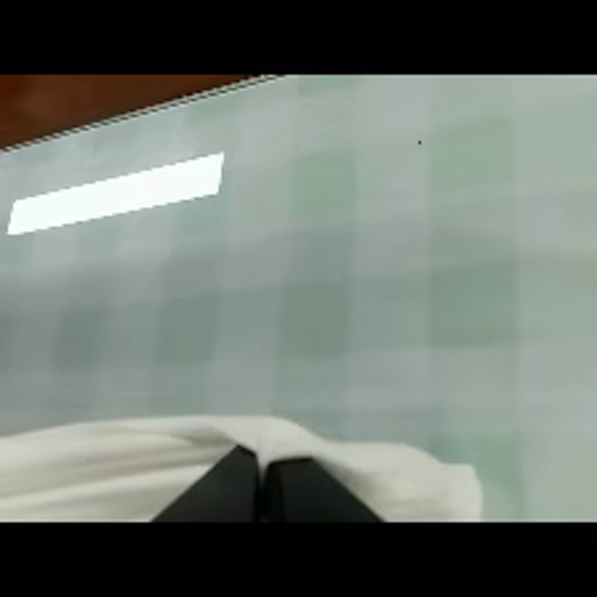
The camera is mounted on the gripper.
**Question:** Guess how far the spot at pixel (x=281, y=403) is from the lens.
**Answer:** It's 29.7 centimeters away.

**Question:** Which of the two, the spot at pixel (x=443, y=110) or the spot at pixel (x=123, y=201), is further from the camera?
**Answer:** It's the spot at pixel (x=123, y=201).

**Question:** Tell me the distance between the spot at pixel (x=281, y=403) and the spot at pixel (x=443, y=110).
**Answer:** Best guess: 17.0 centimeters.

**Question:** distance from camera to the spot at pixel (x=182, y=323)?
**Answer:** The camera is 33.6 centimeters from the spot at pixel (x=182, y=323).

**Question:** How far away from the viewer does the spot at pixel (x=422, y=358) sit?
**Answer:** 27.3 centimeters.

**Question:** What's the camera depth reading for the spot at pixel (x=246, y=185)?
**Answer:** 35.0 centimeters or so.

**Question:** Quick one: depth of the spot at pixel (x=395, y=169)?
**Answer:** Roughly 31.2 centimeters.

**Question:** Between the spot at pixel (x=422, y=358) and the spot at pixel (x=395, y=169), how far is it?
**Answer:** I get 10.2 centimeters.

